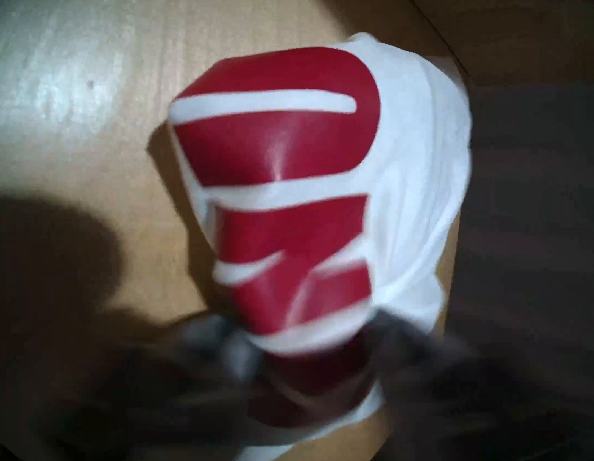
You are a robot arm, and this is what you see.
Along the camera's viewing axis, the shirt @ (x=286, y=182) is 6.0 centimeters out.
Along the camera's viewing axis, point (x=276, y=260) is 6.7 centimeters out.
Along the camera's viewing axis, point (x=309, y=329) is 7.4 centimeters out.
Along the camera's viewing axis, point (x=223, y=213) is 6.3 centimeters out.
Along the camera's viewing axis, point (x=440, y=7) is 17.2 centimeters out.
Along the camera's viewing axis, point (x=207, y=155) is 5.9 centimeters out.
